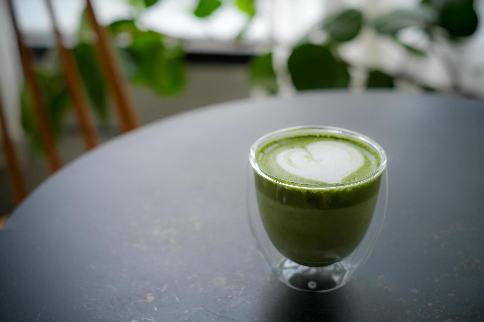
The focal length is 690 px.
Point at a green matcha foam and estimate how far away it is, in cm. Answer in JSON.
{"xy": [317, 159], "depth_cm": 40.2}
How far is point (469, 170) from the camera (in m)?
0.52
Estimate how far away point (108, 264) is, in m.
0.42
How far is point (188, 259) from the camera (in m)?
0.42
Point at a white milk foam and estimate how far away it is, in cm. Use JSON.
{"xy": [321, 161], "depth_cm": 40.0}
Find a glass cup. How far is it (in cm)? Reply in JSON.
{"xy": [316, 218], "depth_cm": 38.2}
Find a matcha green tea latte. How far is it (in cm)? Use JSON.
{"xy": [316, 192], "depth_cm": 37.3}
